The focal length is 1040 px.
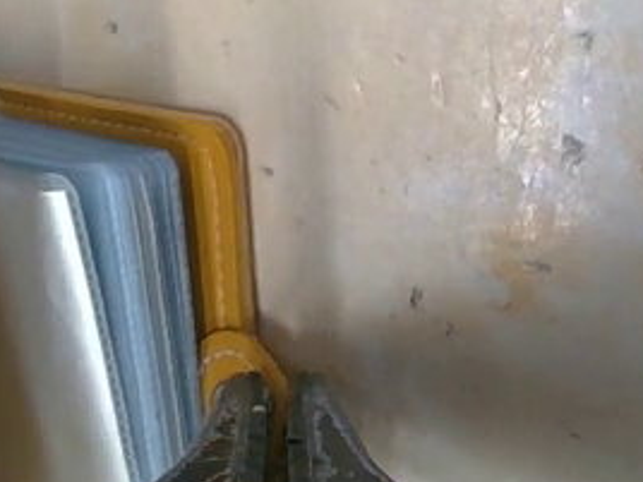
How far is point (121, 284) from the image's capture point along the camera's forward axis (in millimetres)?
149

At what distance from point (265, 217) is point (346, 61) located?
2.9 centimetres

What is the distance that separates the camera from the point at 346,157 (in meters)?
0.136

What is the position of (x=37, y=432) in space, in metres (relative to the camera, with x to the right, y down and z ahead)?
(-0.046, 0.031, 0.166)

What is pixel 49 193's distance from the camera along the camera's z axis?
0.471 feet

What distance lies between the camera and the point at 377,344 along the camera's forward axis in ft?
0.469

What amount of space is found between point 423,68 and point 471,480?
5.5cm

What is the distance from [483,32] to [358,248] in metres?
0.036

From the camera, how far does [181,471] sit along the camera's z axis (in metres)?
0.104

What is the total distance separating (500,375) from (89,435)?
66 mm

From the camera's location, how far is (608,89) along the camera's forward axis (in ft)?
0.359

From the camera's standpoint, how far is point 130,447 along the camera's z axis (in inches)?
6.21

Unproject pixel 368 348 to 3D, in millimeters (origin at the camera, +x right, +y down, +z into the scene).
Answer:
(6, 15, 144)

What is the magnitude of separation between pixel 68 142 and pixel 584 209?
0.079 m

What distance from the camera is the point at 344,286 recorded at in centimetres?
14.4

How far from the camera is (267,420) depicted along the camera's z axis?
0.126 metres

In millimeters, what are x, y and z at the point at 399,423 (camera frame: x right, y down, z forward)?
(11, 25, 145)
